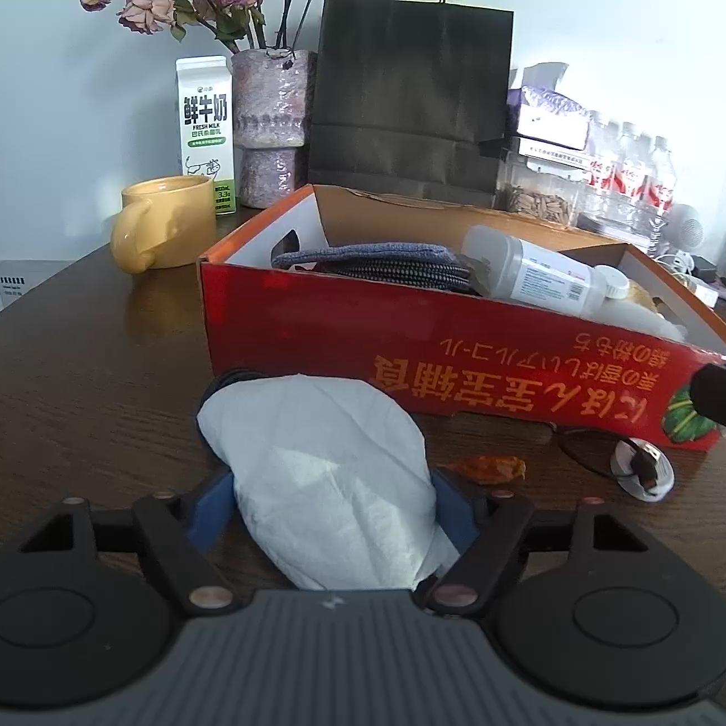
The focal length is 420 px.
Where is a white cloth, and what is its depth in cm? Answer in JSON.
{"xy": [335, 497], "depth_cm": 12.9}
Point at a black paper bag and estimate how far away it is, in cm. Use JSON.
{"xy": [410, 79], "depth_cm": 43.6}
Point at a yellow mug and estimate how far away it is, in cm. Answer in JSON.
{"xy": [165, 225], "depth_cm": 34.2}
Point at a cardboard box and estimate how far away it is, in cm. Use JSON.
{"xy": [441, 351], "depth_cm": 18.6}
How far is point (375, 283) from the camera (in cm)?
17.2
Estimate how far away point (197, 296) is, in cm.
32.3
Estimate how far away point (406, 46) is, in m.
0.412
